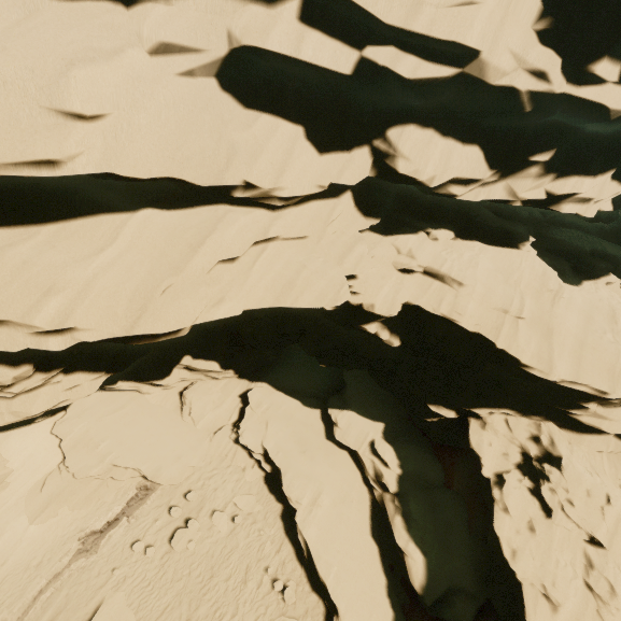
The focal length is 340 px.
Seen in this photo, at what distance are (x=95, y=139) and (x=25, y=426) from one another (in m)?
16.9

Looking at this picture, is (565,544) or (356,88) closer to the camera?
(356,88)

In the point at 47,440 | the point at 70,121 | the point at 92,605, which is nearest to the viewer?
the point at 70,121

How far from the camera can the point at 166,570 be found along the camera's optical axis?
1364 cm

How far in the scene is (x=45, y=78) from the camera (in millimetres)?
5625

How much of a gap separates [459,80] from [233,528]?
17.7 meters

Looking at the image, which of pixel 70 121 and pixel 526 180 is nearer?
pixel 70 121

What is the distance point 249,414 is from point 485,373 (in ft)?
38.1

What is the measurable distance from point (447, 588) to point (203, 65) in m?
17.2

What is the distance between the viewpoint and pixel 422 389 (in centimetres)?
1515

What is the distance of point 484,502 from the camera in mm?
14254

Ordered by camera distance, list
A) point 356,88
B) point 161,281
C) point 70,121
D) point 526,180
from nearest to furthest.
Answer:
point 70,121, point 161,281, point 356,88, point 526,180

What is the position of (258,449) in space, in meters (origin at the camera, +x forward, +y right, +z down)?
(16.82, -2.58, 6.92)

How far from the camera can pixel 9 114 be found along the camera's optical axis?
5594mm

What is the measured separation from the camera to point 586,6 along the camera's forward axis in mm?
7774

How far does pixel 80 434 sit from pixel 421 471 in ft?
54.3

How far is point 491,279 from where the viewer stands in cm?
1155

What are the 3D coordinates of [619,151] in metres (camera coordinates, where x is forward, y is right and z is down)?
(10.86, 9.29, -4.78)

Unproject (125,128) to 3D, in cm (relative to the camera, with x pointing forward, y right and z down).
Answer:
(657, -354, -346)

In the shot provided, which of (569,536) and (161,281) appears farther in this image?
(569,536)

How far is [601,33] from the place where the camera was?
25.6 feet

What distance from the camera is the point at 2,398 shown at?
32.9 feet

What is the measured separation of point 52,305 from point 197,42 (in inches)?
236
